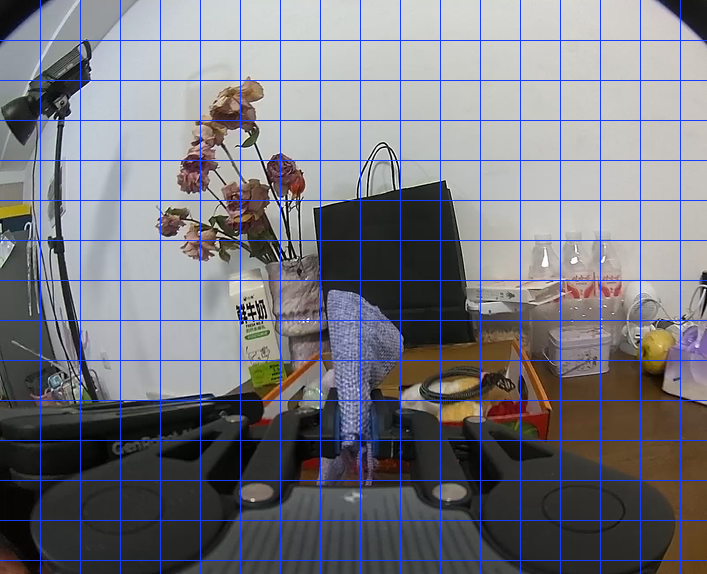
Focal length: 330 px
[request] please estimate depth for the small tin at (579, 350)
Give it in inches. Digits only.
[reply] 16.7
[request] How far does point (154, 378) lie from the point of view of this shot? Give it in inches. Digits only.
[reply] 43.7
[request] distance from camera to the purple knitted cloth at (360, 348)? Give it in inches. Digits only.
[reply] 4.9
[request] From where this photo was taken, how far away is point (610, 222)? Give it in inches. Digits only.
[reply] 18.1
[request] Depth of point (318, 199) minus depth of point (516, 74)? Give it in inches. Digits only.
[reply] 9.0
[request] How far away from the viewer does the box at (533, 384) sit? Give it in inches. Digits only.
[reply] 12.7
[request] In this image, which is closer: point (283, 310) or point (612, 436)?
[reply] point (612, 436)
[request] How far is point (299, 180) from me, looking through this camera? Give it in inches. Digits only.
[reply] 17.9
